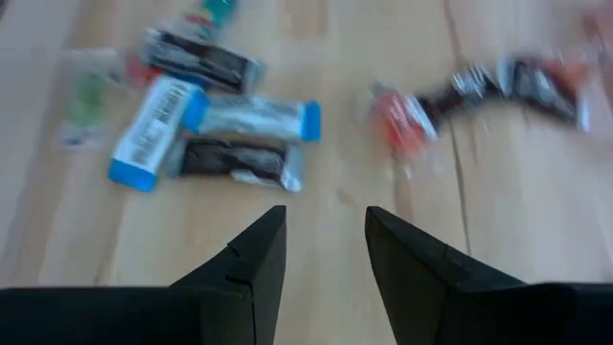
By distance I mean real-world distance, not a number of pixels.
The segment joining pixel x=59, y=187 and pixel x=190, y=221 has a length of 9.3 cm.
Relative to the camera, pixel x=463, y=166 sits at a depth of 21.0 cm.
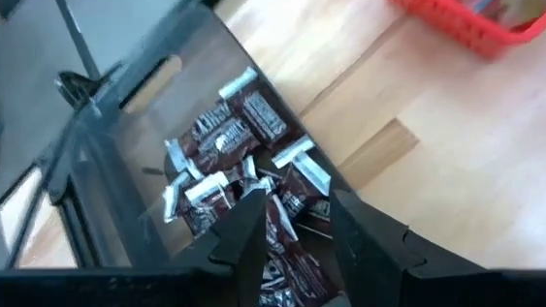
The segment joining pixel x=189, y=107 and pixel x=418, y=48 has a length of 18.2 cm.
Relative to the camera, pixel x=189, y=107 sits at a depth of 27.0 cm.
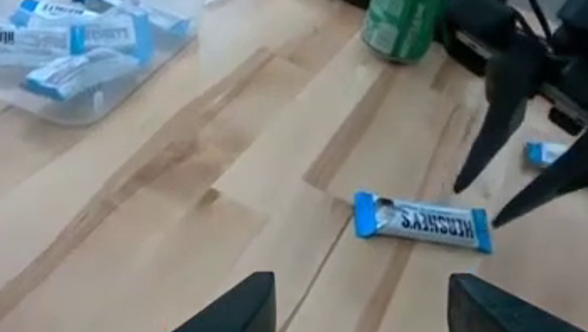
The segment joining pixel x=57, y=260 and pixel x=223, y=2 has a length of 32.2 cm.
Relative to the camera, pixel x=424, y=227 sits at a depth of 34.8 cm.
